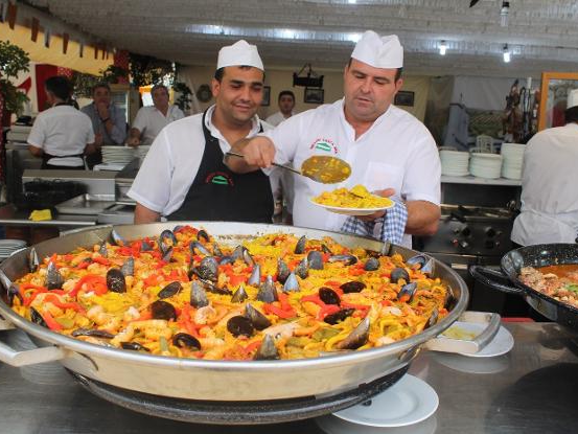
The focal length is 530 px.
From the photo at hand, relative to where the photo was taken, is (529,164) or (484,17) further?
(484,17)

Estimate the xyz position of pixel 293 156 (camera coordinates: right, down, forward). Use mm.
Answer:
(24, -352, 3087)

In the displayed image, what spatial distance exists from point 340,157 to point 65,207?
268 centimetres

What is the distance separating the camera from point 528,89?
8456mm

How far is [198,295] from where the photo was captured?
1500 millimetres

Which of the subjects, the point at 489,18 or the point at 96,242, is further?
the point at 489,18

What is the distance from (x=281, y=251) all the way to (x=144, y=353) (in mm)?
1158

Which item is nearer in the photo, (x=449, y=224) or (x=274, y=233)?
(x=274, y=233)

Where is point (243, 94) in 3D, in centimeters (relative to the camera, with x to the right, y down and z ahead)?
(-25, -66, 286)

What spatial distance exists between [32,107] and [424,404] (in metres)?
18.5

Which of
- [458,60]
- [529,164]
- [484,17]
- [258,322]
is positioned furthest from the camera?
[458,60]

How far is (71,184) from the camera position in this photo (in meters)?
4.67

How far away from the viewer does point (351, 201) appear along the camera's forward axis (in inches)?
87.3

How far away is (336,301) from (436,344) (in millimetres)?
372

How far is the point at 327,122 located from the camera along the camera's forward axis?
2962 millimetres

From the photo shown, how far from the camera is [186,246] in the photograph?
214cm

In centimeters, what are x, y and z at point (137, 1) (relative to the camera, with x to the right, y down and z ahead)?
(-234, -332, 816)

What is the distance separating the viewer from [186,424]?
1.40 meters

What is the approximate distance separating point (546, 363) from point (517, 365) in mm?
113

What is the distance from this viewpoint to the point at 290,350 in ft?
4.11

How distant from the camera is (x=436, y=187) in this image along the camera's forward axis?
278cm

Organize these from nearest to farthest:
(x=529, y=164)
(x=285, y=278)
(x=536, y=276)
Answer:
1. (x=285, y=278)
2. (x=536, y=276)
3. (x=529, y=164)

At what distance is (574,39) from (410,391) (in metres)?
10.4
